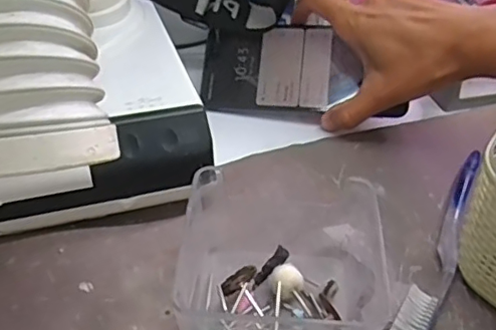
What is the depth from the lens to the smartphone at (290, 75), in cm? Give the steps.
Opposite edges: (202, 72), (362, 68)
Physical span across the view ≈ 12.7 cm
Apparent span = sqrt((362 - 202)^2 + (72 - 68)^2) = 160 px
Focal length ≈ 580 px
Distance from the camera = focal length * physical span / apparent span = 580 * 12.7 / 160 = 46.0 cm
